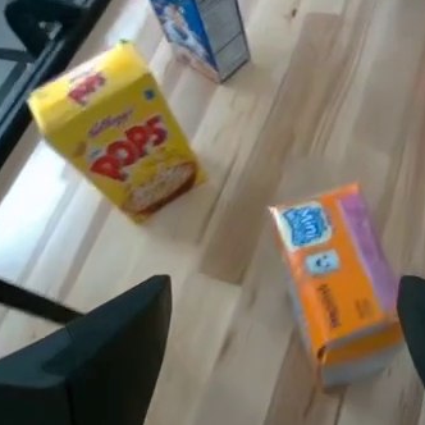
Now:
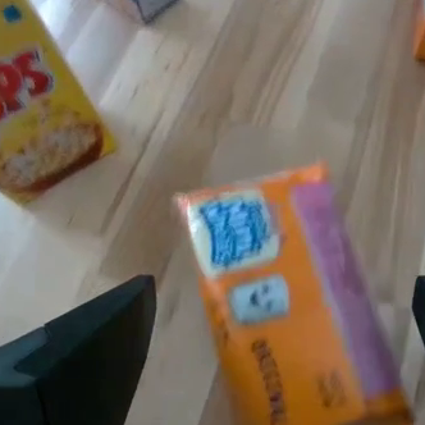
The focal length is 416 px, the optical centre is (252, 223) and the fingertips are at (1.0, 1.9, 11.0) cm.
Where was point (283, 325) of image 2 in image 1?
[335, 275]
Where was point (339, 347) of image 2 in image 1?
[368, 286]
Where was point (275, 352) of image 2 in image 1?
[332, 290]
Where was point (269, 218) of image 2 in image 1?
[325, 217]
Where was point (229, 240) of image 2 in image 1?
[302, 231]
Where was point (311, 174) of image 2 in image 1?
[351, 188]
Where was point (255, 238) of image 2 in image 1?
[317, 229]
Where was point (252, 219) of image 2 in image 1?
[315, 219]
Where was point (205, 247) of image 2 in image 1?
[287, 235]
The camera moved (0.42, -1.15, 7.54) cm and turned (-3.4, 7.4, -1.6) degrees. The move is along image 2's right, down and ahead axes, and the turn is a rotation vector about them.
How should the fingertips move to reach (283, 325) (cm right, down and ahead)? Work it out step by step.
In image 1: (335, 275)
Lens distortion: small
With the camera's turn undone = (335, 275) rotated by (3.4, -7.4, 1.6) degrees = (279, 251)
Disparity in y = 251 - 325 = -74 px
Pixels from centre = 251 - 223 = 28 px
Depth = (focal length * move down - pixels from centre * move ahead) / disparity = (416 * (-1.15) - 28 * 7.54) / (-74) = (-478.4 - 211.12) / (-74) = -689.52 / (-74) = 9.3 cm
Right of the camera = (x - centre x) * depth / focal length = (283 - 252) * 9.3 / 416 = 0.7 cm
Down from the camera = (y - centre y) * depth / focal length = (325 - 223) * 9.3 / 416 = 2.3 cm
From the fingertips = (right, down, depth) - fingertips = (0.7, 2.3, 9.3) - (1.0, 1.9, 11.0) = (-0.3, 0.4, -1.7) cm
If I closed now, would that point be between the fingertips? yes
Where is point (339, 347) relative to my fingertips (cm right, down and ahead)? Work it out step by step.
In image 1: (368, 286)
Lens distortion: small
With the camera's turn undone = (368, 286) rotated by (3.4, -7.4, 1.6) degrees = (310, 262)
Disparity in y = 262 - 347 = -85 px
Pixels from centre = 262 - 223 = 39 px
Depth = (focal length * move down - pixels from centre * move ahead) / disparity = (416 * (-1.15) - 39 * 7.54) / (-85) = (-478.4 - 294.06) / (-85) = -772.46 / (-85) = 9.1 cm
Right of the camera = (x - centre x) * depth / focal length = (339 - 252) * 9.1 / 416 = 1.9 cm
Down from the camera = (y - centre y) * depth / focal length = (347 - 223) * 9.1 / 416 = 2.7 cm
From the fingertips = (right, down, depth) - fingertips = (1.9, 2.7, 9.1) - (1.0, 1.9, 11.0) = (0.9, 0.8, -1.9) cm
If I closed now, would that point be between the fingertips? yes
